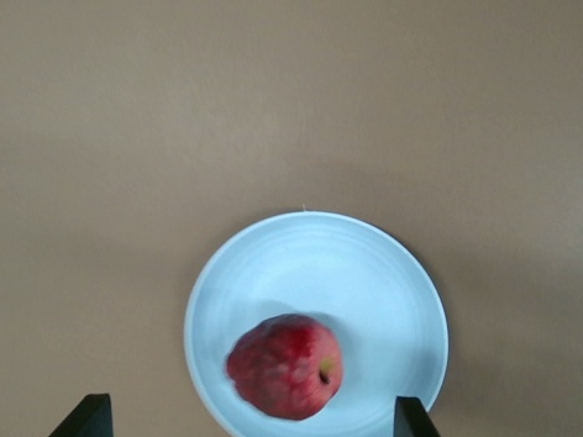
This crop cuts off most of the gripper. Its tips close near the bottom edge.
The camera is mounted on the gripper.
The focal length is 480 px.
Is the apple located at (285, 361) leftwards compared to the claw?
No
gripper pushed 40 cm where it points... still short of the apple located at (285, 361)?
No
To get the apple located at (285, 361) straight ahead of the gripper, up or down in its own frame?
Down
